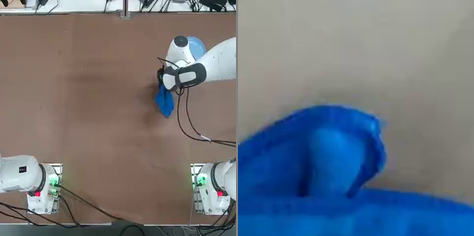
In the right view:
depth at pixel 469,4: 16 cm
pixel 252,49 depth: 16 cm
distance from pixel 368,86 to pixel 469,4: 5 cm
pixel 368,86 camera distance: 17 cm
